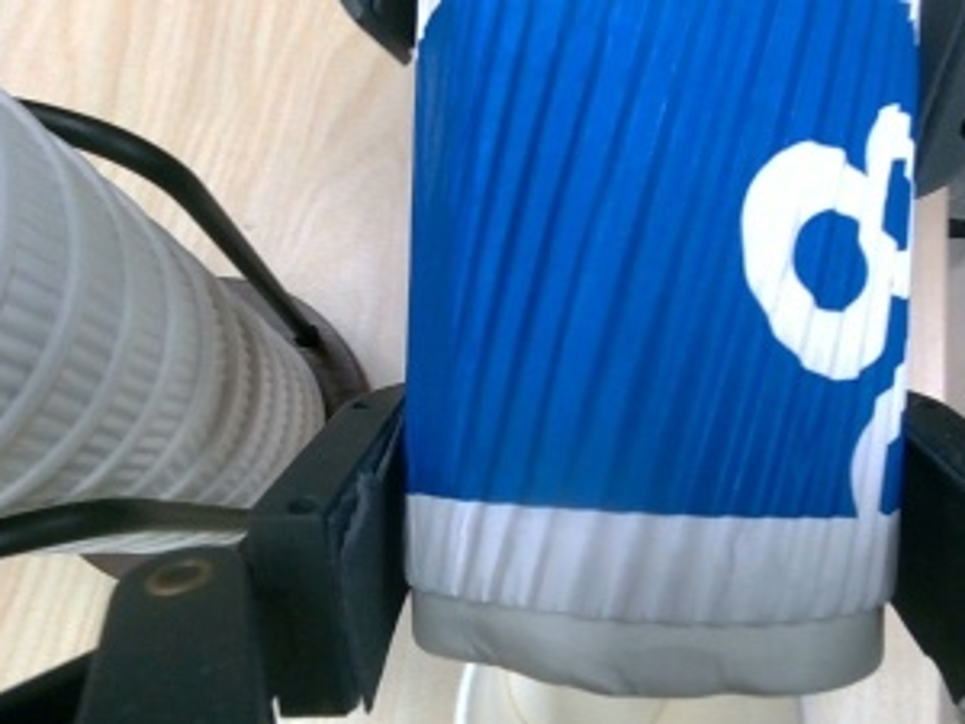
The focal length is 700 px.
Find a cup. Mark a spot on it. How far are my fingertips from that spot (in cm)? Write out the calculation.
Where the fingertips would meet: pixel (629, 432), depth ≈ 11.4 cm
Cup: pixel (661, 323), depth ≈ 6.7 cm
Ahead = object depth - fingertip depth = 6.7 - 11.4 = -4.7 cm
Right of the fingertips ≈ -0.1 cm
Down from the fingertips ≈ -1.3 cm
Straight-line distance = sqrt(ahead^2 + right^2 + down^2) = sqrt((-4.7)^2 + (-0.1)^2 + (-1.3)^2) = 4.9 cm
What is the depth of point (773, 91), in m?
0.064
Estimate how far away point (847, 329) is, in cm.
6.9
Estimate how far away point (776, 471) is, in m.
0.068
